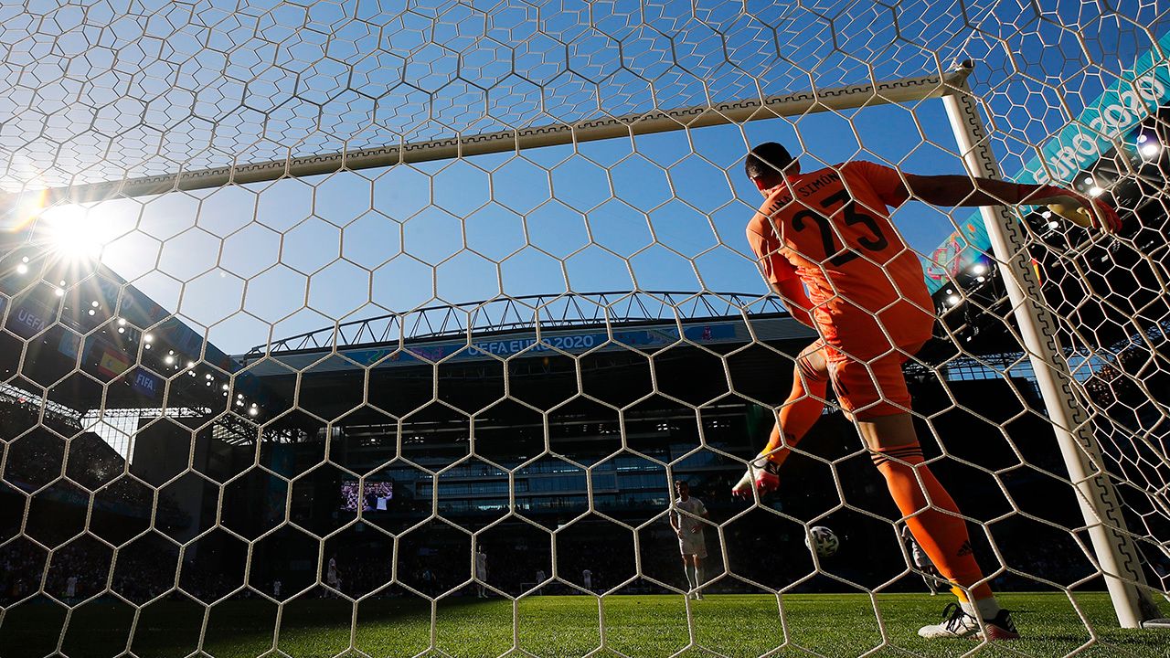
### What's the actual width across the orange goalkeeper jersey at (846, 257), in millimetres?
Best guess: 581 mm.

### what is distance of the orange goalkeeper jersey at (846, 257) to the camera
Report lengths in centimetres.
It's roughly 213.9 cm from the lens.

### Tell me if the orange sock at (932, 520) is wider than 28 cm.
No.

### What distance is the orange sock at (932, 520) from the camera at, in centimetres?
The depth is 189.2 cm.

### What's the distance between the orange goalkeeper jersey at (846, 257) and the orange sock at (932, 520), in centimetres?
I'd say 74.4 cm.

